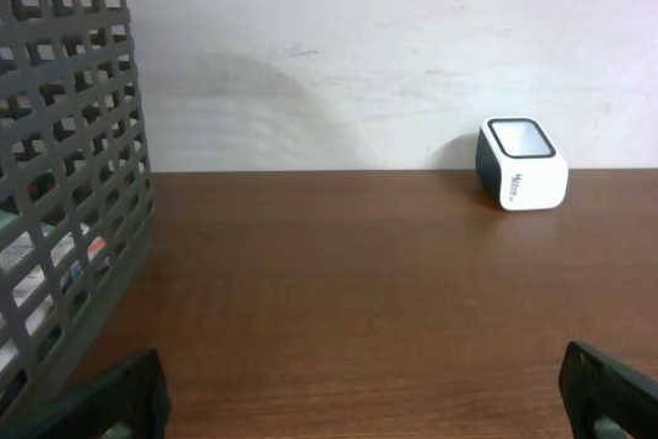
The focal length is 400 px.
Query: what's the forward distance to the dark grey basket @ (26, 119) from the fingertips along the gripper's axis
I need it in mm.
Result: The dark grey basket @ (26, 119) is 160 mm ahead.
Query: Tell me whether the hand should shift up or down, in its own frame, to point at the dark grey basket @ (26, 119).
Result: To aim directly at the dark grey basket @ (26, 119), the end effector must shift, in its own frame, up.
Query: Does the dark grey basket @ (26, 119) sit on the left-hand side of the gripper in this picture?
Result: yes
